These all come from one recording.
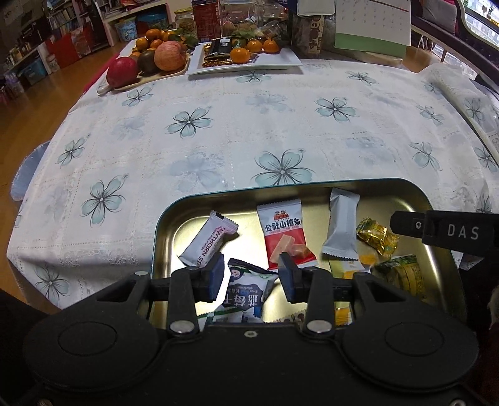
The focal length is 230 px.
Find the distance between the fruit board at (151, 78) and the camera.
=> roughly 45.7 centimetres
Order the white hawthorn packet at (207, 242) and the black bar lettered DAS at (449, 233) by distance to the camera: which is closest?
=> the black bar lettered DAS
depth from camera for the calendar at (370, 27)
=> roughly 42.4 centimetres
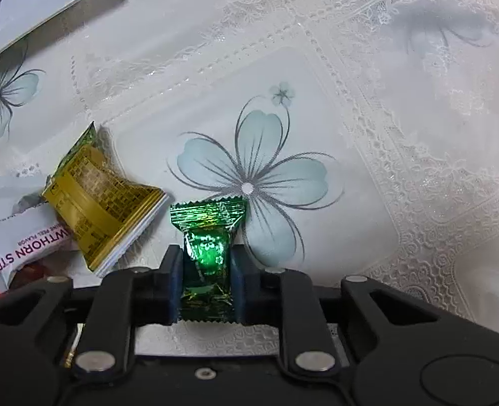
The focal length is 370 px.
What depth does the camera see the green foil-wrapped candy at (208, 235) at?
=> roughly 15.0 centimetres
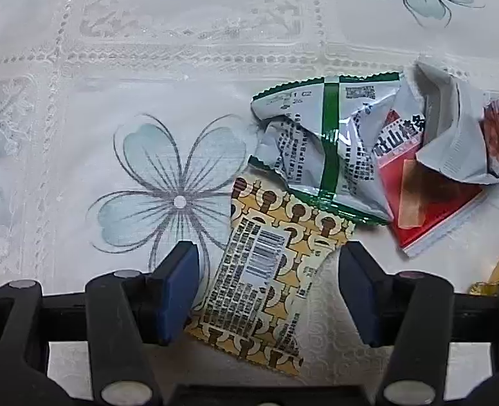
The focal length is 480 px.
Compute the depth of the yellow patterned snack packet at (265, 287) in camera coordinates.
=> roughly 20.2 centimetres
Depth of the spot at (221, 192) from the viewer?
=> roughly 21.0 centimetres
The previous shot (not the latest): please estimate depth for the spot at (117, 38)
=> roughly 19.7 centimetres
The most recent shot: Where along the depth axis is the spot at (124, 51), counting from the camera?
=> roughly 21.6 centimetres
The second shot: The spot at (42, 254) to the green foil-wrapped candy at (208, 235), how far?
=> roughly 8.9 centimetres
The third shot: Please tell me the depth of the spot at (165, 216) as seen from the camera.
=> roughly 20.6 centimetres
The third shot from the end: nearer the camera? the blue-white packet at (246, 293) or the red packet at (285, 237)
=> the blue-white packet
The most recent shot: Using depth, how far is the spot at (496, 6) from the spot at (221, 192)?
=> roughly 19.2 centimetres
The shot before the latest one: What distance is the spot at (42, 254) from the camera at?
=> roughly 16.7 centimetres
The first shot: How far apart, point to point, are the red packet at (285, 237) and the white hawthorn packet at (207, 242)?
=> roughly 7.8 centimetres
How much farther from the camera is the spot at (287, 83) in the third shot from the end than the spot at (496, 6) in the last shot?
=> 18.0 centimetres
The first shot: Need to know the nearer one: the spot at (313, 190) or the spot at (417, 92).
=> the spot at (313, 190)
